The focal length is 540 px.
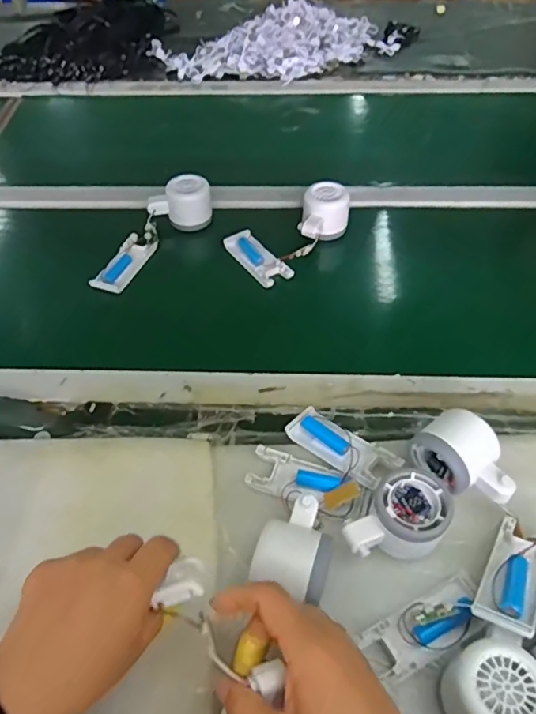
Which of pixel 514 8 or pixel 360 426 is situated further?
pixel 514 8

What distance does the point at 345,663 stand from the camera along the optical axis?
0.961 ft

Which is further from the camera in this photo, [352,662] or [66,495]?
[66,495]

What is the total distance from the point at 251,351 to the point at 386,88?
0.54 m

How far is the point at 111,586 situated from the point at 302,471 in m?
0.21

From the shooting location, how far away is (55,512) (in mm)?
444

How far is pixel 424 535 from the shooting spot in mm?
403

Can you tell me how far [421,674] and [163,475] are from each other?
0.832 ft

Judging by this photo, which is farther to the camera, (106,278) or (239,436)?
(106,278)

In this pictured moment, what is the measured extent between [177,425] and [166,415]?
1.8cm

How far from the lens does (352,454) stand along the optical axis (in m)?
0.48

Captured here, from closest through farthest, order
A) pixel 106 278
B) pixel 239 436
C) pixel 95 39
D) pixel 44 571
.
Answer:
pixel 44 571
pixel 239 436
pixel 106 278
pixel 95 39

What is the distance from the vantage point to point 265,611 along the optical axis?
31.0 centimetres

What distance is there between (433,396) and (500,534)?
0.15 meters

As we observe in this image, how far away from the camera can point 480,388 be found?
1.799 feet

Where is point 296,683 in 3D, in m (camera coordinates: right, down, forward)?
(0.015, 0.176, 0.286)

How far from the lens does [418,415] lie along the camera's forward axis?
524 mm

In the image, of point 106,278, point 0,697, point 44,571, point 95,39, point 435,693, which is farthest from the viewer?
point 95,39

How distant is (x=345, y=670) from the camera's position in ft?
0.95

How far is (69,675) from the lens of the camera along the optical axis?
284 mm

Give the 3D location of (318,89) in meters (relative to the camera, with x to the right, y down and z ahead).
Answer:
(0.091, -0.481, 0.995)

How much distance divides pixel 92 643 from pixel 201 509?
0.17 meters

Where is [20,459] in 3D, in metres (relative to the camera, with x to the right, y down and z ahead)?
(-0.228, 0.094, 0.485)
